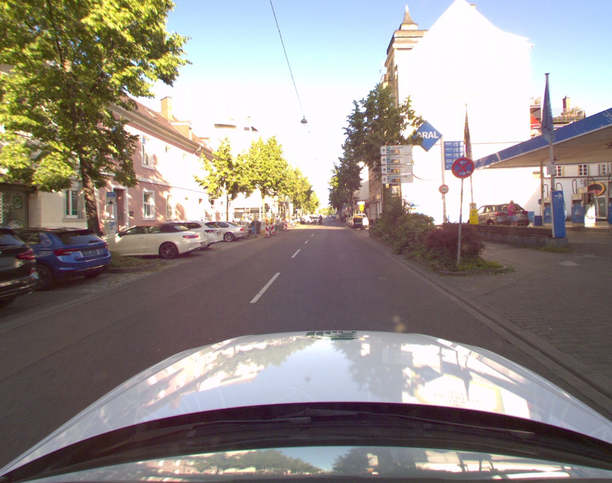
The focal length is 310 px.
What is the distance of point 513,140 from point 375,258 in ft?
88.8

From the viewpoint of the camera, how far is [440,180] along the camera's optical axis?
29234 mm

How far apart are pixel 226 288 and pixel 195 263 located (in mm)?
4750

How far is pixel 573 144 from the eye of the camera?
12920mm

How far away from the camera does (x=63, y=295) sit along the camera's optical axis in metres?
7.42

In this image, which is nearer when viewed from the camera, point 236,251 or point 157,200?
point 236,251

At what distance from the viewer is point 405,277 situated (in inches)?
298

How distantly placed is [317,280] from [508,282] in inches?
162

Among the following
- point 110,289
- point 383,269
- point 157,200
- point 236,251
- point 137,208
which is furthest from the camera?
point 157,200

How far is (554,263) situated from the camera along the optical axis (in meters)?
7.71

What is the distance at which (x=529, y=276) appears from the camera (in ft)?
21.9

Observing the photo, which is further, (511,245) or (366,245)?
(366,245)

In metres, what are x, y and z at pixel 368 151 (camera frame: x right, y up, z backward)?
(3.84, 5.35, -18.21)

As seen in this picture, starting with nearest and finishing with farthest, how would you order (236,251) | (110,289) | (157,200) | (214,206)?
(110,289) < (236,251) < (157,200) < (214,206)

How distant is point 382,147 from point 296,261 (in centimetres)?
1222

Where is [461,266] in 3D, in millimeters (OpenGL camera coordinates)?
(3842, -613, -7491)

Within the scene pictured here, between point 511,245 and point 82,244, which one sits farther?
point 511,245

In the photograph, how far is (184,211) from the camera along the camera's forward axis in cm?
2767

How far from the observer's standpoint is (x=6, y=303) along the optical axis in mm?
6438

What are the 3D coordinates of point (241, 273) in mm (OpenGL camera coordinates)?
(-1783, -868, -9060)

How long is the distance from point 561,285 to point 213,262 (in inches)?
406

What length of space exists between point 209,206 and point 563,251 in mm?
30122

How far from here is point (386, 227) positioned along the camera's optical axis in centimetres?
1684
